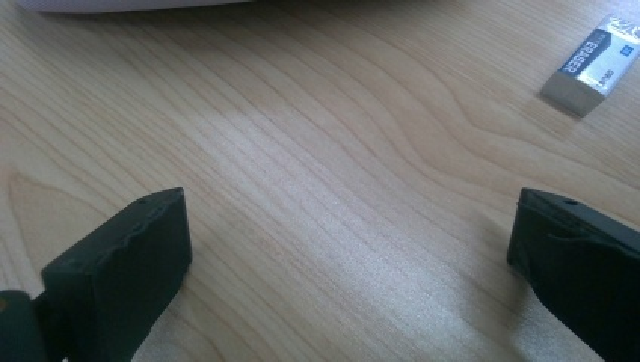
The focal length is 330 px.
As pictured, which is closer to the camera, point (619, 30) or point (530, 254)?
point (530, 254)

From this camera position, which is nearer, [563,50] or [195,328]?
[195,328]

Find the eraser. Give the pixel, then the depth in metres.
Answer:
[595,64], 0.115 metres

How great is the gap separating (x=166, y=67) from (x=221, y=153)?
49 mm

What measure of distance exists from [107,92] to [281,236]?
0.090 metres

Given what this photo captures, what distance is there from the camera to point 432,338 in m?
0.087

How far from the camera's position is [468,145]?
0.114 m

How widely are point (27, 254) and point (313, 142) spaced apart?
9.4 centimetres

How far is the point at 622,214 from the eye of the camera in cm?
10.2

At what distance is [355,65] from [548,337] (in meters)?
0.109

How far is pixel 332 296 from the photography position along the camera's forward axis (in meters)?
0.092

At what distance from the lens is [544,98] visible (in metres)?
0.123

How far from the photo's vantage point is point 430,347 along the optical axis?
0.282 ft

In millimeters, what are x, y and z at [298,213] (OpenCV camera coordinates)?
(-7, 10, 103)

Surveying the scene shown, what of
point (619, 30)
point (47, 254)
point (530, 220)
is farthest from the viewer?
point (619, 30)

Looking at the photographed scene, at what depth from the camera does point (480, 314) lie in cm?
9.0

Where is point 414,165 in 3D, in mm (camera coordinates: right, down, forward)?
(32, -5, 111)

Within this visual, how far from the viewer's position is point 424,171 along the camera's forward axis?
0.110 meters
